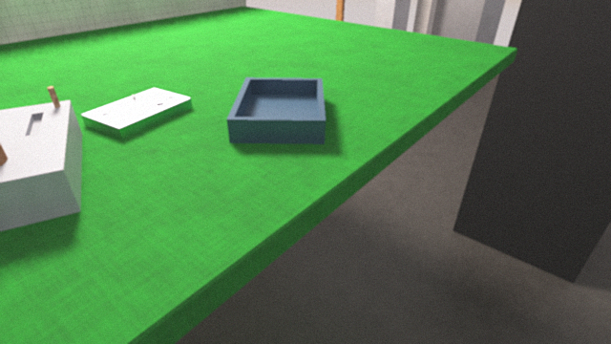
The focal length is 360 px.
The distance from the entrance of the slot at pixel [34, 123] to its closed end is 0.7 cm.
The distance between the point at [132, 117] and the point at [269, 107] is 16.9 cm.
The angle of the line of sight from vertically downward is 57°.
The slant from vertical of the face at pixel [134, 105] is 90°.
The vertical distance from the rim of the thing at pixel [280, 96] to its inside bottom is 2.2 cm.
